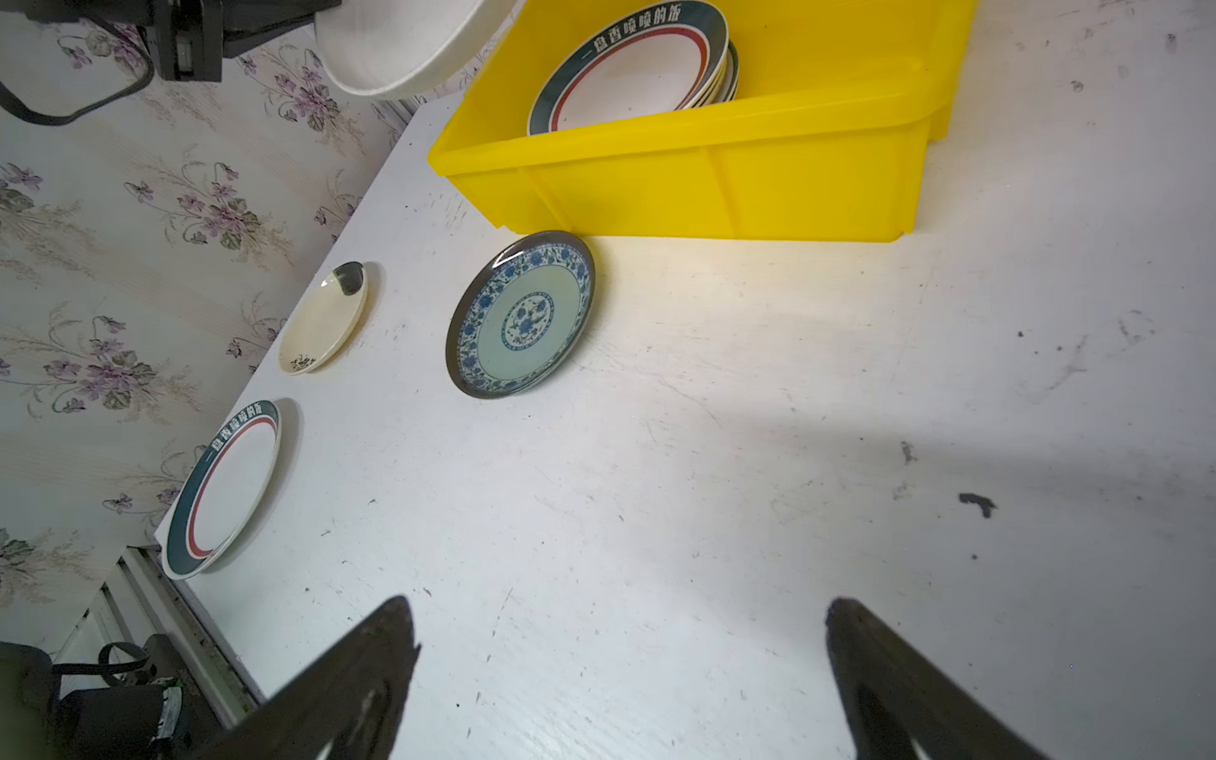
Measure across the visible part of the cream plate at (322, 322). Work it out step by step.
Actual size ≈ 15.7 cm
Opposite edges: (285, 372), (366, 264)
Apparent size = sqrt((366 - 285)^2 + (372 - 264)^2) = 135 px
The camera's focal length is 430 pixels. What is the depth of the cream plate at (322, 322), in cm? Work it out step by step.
Distance from the camera = focal length * actual size / apparent size = 430 * 15.7 / 135 = 50.0 cm
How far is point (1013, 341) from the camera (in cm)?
19.7
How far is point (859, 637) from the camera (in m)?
0.082
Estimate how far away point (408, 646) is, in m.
0.093
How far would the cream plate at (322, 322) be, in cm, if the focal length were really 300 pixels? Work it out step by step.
Distance from the camera = focal length * actual size / apparent size = 300 * 15.7 / 135 = 34.9 cm
